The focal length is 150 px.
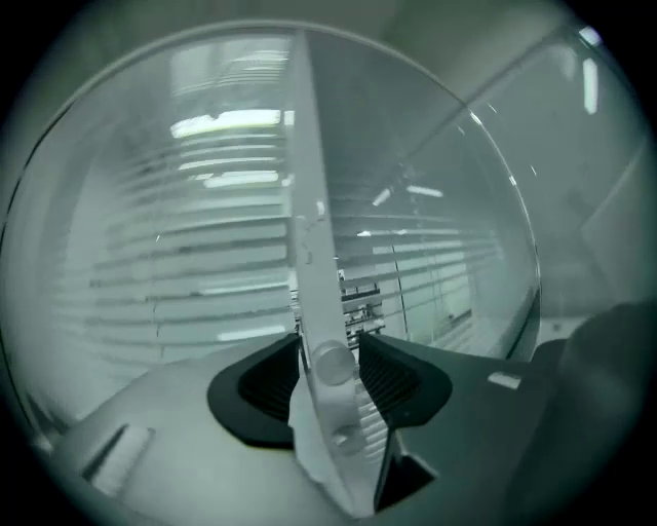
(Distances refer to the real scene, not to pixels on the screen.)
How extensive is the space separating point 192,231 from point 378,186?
0.23 metres

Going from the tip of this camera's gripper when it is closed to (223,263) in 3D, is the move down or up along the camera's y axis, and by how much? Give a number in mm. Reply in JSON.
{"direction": "up", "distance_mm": 50}

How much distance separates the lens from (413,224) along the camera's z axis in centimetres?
21.0

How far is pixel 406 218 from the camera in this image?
207 millimetres

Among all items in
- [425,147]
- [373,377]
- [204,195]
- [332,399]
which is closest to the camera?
[373,377]

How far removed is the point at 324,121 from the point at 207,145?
168mm

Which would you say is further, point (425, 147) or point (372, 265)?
point (425, 147)

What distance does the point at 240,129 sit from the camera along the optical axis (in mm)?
152

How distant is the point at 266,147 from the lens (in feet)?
0.52

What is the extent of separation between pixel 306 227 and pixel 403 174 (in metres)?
0.20

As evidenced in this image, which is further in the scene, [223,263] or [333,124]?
[333,124]

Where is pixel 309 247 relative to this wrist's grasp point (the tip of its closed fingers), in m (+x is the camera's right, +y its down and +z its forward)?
(-0.024, -0.064, 0.019)

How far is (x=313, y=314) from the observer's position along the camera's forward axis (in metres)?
0.12

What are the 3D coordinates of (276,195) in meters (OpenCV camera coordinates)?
(-0.056, -0.068, 0.155)

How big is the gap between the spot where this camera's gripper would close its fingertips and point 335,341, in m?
0.02

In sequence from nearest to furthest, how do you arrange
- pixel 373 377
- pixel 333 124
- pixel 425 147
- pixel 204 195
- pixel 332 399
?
pixel 373 377
pixel 332 399
pixel 204 195
pixel 333 124
pixel 425 147

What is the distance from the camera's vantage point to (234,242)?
137mm

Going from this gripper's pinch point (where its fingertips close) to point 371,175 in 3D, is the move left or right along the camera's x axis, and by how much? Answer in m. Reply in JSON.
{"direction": "right", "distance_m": 0.052}

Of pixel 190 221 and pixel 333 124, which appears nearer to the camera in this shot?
pixel 190 221

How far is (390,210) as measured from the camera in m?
0.20

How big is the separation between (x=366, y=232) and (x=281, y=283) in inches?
4.52

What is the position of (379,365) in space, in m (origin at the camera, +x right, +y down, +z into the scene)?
(0.026, 0.055, 0.070)

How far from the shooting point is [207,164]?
0.14m

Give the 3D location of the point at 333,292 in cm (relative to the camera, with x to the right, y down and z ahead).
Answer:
(0.4, 2.7, 12.7)

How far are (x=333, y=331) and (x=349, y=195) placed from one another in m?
0.15

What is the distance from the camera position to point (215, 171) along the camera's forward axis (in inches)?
5.51

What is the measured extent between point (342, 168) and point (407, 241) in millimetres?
132
